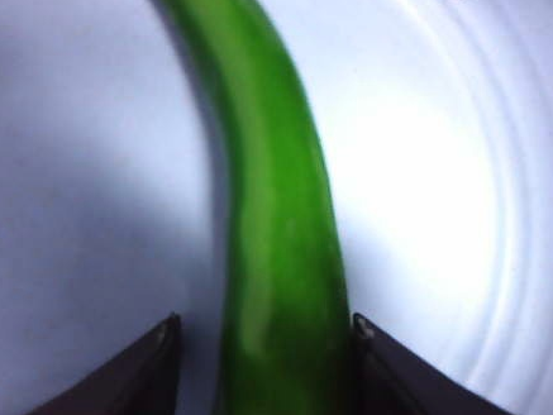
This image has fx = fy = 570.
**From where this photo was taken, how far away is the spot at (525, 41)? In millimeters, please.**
about 163 mm

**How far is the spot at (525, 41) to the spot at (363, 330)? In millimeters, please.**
about 99 mm

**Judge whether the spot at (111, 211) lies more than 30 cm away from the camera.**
no

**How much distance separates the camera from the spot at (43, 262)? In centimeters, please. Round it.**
about 13 cm

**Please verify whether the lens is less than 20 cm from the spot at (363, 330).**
yes

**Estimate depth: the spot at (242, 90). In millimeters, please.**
about 133 mm

